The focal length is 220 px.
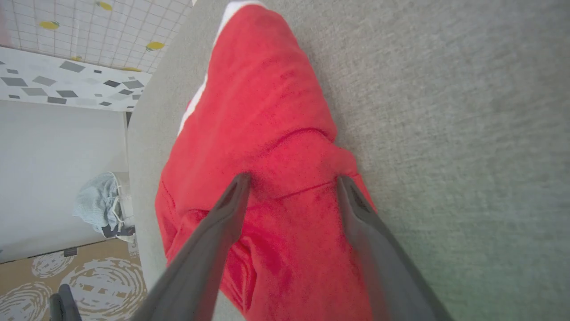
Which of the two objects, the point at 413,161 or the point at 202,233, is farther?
the point at 413,161

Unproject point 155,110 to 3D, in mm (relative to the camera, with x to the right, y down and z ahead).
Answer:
(-208, -80, 351)

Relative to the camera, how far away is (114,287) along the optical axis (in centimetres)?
144.0

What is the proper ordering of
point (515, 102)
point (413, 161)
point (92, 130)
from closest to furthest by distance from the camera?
point (515, 102)
point (413, 161)
point (92, 130)

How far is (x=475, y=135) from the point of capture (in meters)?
0.080

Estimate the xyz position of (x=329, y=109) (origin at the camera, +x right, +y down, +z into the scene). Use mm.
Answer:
(25, -28, 123)

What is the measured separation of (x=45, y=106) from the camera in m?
1.455

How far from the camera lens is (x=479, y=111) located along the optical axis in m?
0.079

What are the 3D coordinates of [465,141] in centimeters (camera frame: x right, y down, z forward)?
(6.9, -0.7, 8.2)

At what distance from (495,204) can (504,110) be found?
0.109ft

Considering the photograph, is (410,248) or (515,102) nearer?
(515,102)

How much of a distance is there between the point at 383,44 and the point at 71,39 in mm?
1178

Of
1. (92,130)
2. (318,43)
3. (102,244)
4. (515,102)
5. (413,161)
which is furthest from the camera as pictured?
(92,130)

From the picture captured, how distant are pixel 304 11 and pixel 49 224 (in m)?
2.097

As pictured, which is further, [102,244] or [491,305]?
[102,244]

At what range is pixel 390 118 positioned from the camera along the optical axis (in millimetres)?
101

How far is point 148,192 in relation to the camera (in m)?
0.388

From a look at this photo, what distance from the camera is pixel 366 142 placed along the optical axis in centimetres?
10.9

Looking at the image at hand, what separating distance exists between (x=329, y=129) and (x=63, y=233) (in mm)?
2099

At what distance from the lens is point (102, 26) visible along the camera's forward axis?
0.775 m

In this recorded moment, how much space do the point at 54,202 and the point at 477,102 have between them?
2155 millimetres

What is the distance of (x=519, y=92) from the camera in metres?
0.071

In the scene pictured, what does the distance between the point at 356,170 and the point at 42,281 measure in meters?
1.981
